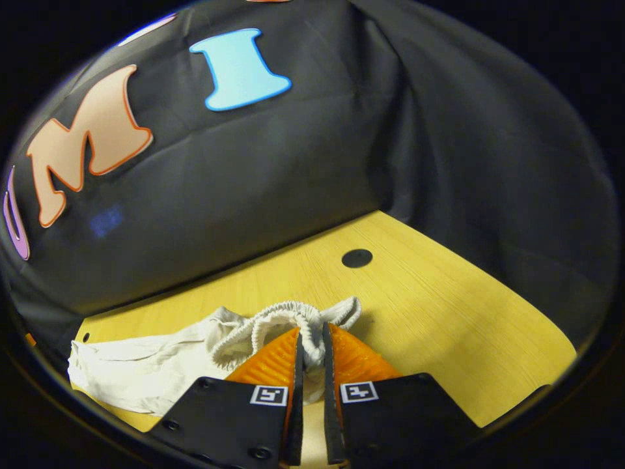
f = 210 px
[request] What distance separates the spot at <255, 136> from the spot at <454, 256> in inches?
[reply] 16.6 in
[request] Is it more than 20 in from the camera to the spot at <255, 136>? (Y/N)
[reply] N
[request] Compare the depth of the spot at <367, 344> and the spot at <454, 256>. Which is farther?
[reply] the spot at <454, 256>
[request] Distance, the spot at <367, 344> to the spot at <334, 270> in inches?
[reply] 6.5 in
